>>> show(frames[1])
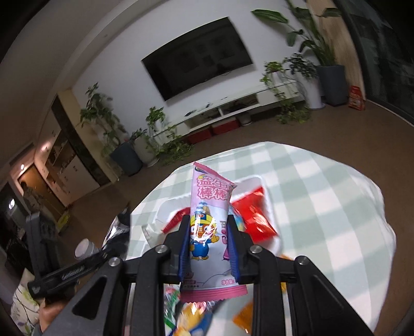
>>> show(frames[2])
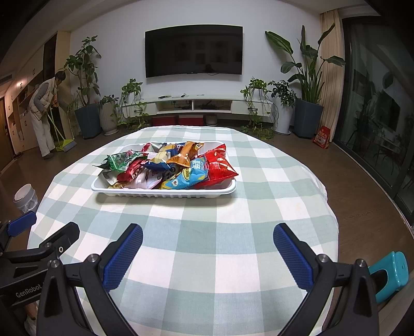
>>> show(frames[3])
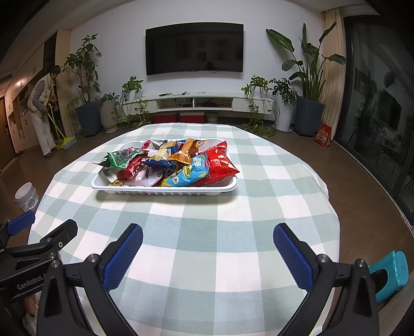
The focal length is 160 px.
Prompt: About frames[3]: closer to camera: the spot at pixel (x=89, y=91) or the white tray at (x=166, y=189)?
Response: the white tray at (x=166, y=189)

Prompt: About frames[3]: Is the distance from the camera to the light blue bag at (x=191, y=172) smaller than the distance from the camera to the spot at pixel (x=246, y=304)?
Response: nope

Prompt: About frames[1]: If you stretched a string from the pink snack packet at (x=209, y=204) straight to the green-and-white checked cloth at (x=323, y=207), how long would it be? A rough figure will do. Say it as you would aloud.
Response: twenty-four centimetres

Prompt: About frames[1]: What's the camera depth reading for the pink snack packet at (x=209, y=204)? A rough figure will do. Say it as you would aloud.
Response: twelve centimetres

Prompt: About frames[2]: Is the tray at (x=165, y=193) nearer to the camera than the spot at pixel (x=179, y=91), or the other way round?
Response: the tray at (x=165, y=193)

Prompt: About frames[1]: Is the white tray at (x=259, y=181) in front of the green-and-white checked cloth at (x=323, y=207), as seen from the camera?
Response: nope

